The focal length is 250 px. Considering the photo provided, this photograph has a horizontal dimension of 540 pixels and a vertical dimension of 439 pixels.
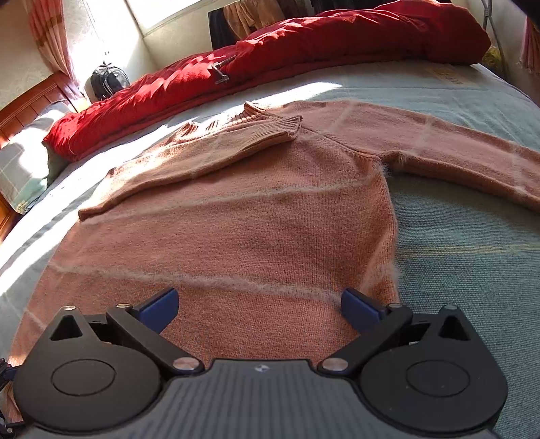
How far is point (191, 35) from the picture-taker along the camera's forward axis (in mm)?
1808

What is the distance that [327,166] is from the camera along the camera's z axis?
0.224 meters

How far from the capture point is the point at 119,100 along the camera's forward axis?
2.663 ft

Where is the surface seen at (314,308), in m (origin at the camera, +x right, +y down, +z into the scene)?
(0.026, 0.050, 0.136)

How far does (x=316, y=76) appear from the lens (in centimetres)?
48.7

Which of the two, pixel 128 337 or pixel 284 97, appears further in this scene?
pixel 284 97

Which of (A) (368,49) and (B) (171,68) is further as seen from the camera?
(B) (171,68)

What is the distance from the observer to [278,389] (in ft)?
0.153

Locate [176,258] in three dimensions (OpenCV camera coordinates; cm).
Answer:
(-7.9, 3.2, 20.2)

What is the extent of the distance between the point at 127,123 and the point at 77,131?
0.386 m

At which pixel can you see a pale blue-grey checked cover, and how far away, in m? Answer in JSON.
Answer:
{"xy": [466, 256], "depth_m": 0.131}

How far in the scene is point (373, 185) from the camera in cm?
18.1

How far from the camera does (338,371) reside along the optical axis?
2.09 inches

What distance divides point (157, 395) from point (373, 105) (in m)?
0.359

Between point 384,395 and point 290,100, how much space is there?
434 millimetres

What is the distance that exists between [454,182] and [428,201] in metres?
0.039

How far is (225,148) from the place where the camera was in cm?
32.1

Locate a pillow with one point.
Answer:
(19, 162)

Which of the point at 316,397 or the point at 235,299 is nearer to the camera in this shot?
the point at 316,397
